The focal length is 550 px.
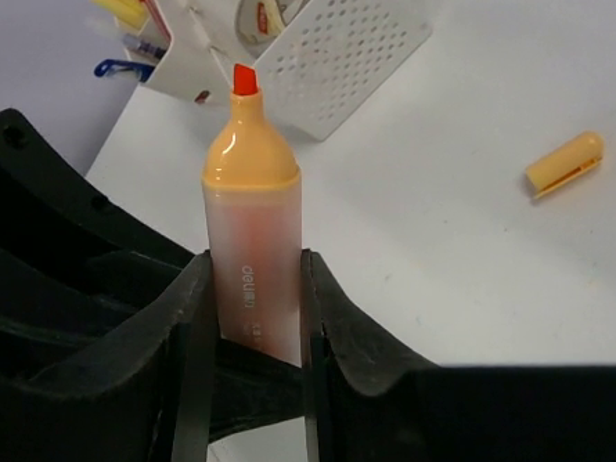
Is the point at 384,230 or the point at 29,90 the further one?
the point at 29,90

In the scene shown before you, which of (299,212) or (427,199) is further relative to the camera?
(427,199)

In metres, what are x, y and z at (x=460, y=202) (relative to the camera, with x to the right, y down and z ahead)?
(0.095, -0.018, 0.347)

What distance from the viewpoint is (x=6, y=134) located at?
0.537 ft

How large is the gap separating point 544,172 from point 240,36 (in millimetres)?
280

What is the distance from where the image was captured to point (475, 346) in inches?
12.57

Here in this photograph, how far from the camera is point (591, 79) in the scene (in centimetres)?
31.4

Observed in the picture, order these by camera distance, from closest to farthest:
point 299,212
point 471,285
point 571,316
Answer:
point 299,212 < point 571,316 < point 471,285

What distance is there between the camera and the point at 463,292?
0.33 meters

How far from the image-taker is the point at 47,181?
0.533 feet

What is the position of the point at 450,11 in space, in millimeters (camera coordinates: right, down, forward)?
(102, -157, 386)

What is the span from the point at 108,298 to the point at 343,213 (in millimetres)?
256

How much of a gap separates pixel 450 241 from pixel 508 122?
0.268 feet

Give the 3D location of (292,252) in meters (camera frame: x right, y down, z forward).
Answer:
(-0.004, 0.005, 0.138)

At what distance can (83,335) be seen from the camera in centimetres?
14.0

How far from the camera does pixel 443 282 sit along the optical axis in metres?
0.34

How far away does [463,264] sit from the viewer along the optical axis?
336 millimetres

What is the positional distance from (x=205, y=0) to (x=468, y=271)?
13.19 inches

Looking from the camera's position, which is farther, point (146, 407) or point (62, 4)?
point (62, 4)

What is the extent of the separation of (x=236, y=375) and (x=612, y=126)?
0.848 ft

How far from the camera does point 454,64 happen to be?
37.4 centimetres

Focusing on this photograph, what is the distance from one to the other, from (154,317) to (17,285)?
6.2cm

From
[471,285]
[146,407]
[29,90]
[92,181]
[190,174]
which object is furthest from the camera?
[92,181]
